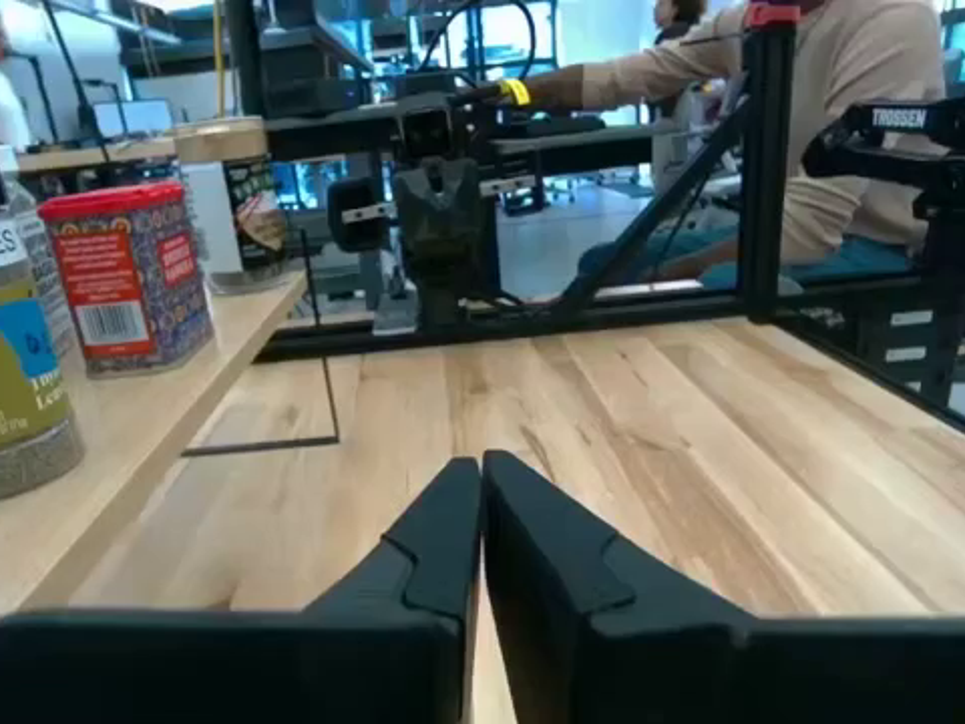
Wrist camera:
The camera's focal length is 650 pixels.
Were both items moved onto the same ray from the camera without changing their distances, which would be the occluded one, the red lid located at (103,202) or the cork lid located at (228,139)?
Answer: the cork lid
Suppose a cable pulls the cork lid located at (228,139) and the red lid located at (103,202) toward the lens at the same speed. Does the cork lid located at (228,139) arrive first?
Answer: no
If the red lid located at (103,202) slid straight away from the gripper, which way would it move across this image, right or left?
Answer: left
